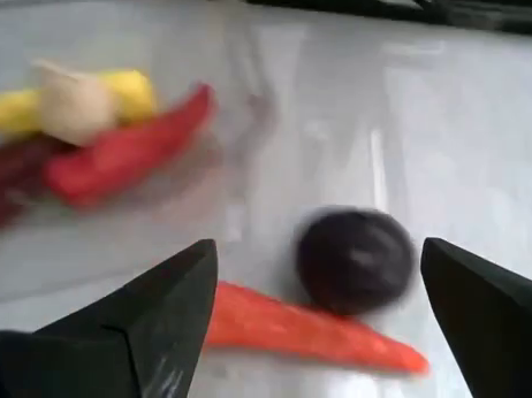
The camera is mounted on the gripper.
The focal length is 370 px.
Would the gripper have to move left or right to meet the orange carrot?
Answer:
Left.
Along the approach axis only, how far from the fingertips to the orange carrot?
Answer:
Around 2.0 inches.
camera view, up or down, to get the fingers pointed at the orange carrot
Answer:
Down.
